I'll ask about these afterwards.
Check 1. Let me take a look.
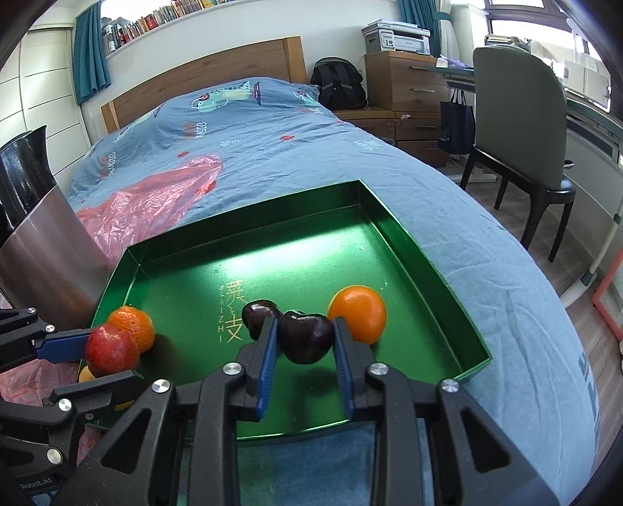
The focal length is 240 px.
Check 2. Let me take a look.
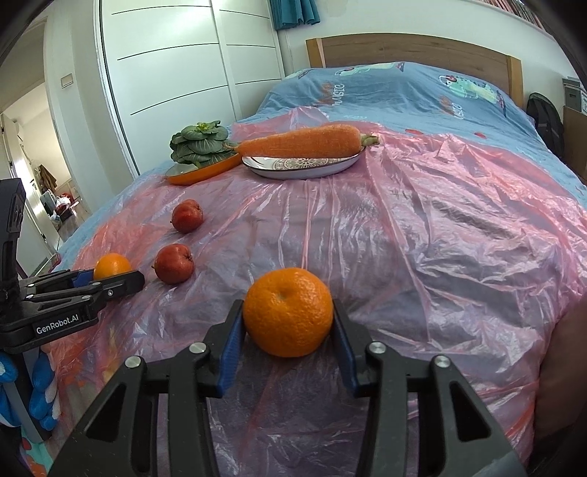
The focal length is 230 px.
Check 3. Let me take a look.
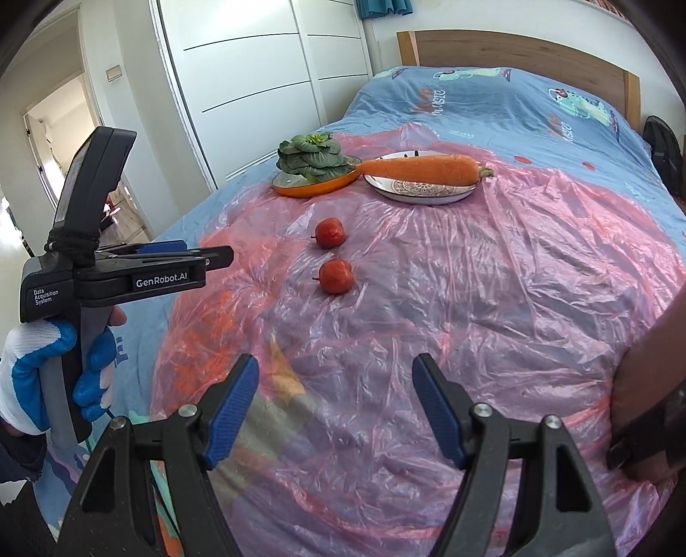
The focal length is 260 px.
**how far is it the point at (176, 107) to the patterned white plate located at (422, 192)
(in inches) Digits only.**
35.9

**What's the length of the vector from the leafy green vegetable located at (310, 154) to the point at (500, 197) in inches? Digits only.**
12.4

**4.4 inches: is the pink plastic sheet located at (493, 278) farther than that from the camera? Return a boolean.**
True

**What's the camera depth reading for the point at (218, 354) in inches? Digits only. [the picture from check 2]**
2.9

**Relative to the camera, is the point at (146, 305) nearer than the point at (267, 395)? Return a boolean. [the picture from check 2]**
False

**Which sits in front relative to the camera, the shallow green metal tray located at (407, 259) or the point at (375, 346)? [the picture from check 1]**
point at (375, 346)

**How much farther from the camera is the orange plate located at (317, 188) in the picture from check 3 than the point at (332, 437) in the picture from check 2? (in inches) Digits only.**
13.3

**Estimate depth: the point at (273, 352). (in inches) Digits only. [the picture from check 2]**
3.8

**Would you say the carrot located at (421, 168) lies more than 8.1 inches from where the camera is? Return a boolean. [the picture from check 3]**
True

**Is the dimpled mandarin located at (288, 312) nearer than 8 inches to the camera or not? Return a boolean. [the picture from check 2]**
True

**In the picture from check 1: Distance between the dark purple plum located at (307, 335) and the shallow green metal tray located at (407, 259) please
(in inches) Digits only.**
4.6

